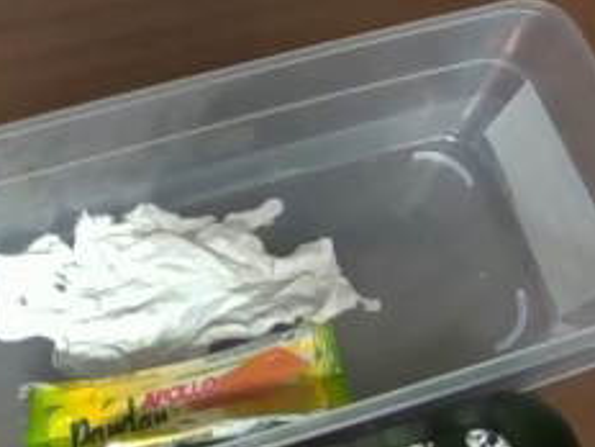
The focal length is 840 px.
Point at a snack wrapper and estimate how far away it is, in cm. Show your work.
Position in the image: (116, 420)
Edge pixels: (25, 435), (339, 369)
Apparent size = √((339 - 25)² + (435 - 369)²) = 321 px
Physical size ≈ 13.4 cm
Distance from the camera = focal length × physical size / apparent size = 840 × 13.4 / 321 = 35.1 cm
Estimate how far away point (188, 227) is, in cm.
37.6
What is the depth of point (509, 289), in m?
0.387
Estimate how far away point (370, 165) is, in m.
0.407
